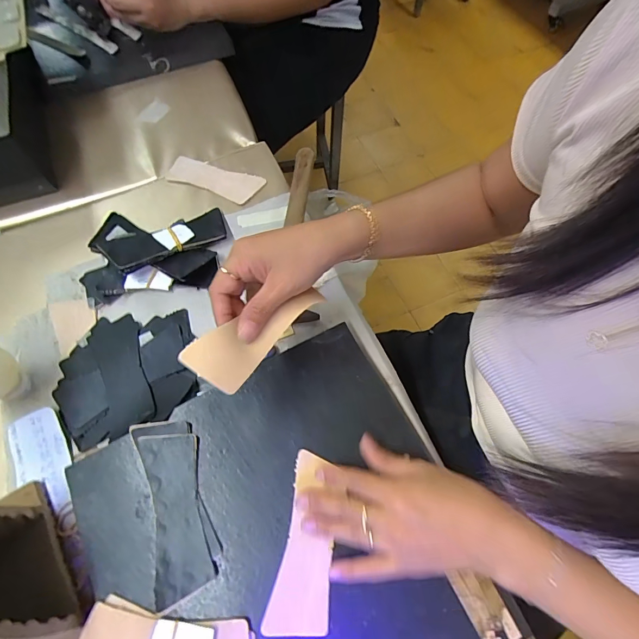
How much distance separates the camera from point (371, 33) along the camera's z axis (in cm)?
85.5

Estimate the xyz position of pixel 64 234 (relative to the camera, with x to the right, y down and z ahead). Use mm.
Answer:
(-326, -109, 479)

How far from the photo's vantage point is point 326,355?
392mm

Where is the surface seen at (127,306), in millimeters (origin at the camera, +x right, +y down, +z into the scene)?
(-224, -16, 437)

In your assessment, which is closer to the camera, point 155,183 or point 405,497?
point 405,497

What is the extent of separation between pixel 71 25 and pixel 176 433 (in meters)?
0.698

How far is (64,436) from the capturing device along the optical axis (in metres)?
0.376

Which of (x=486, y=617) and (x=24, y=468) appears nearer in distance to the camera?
(x=486, y=617)

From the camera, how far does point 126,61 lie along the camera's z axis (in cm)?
58.9

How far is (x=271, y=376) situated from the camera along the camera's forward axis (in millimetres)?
381

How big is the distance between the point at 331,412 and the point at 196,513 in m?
0.150

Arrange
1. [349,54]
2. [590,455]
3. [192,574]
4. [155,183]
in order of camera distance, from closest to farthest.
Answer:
1. [590,455]
2. [192,574]
3. [155,183]
4. [349,54]

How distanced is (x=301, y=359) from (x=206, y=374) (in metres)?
0.122

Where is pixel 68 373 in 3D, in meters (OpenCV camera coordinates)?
(-0.268, 0.058, 0.400)

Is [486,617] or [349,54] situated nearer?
[486,617]

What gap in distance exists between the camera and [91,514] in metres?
0.331

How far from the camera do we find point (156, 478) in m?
0.342

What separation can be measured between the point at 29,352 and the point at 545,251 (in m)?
0.497

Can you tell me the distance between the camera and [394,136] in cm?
156.8

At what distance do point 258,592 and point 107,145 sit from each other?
58.6cm

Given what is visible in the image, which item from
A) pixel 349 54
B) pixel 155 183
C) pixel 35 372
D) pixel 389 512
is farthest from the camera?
pixel 349 54

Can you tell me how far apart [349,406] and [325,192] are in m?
0.316

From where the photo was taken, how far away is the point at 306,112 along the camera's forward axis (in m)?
0.891
